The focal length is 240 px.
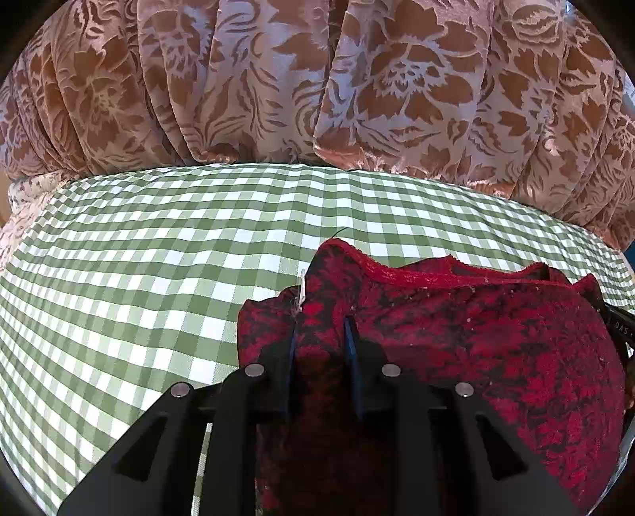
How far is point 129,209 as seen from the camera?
0.216 meters

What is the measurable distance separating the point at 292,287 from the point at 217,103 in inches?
10.01

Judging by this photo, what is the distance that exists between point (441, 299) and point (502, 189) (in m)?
0.338

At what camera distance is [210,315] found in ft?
0.472

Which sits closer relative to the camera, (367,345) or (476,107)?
(367,345)

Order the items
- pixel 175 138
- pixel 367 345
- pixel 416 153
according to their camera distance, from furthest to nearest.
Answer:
pixel 416 153
pixel 175 138
pixel 367 345

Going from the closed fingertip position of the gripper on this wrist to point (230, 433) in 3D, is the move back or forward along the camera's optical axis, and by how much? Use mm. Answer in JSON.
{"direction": "back", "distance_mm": 81}

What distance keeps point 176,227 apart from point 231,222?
0.055 metres

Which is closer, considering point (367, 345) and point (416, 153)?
point (367, 345)

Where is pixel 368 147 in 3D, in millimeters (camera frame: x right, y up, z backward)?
(77, 175, -324)

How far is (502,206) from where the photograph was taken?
284 mm

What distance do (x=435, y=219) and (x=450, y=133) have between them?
0.527ft

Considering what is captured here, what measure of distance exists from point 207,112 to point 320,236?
230 mm

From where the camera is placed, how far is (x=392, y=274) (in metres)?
0.159

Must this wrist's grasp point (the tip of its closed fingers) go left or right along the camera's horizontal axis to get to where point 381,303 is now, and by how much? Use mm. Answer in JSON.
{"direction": "right", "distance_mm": 42}

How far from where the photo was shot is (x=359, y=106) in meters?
0.273

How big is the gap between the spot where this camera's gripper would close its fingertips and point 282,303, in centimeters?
2.8

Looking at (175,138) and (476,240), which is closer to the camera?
(476,240)

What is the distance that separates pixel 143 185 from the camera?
0.250 m

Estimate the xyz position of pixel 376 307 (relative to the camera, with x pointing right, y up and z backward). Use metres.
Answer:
(0.038, -0.027, -0.150)

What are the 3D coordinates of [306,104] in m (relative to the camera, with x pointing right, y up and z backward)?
(-0.012, 0.193, -0.246)

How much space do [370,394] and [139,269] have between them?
7.69 inches

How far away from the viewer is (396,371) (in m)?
0.075

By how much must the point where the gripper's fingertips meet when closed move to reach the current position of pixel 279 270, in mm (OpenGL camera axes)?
(-26, 31, -42)

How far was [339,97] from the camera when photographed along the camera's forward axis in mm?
239

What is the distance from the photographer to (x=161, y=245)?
0.184 meters

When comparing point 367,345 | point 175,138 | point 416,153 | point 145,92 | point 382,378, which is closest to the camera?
point 382,378
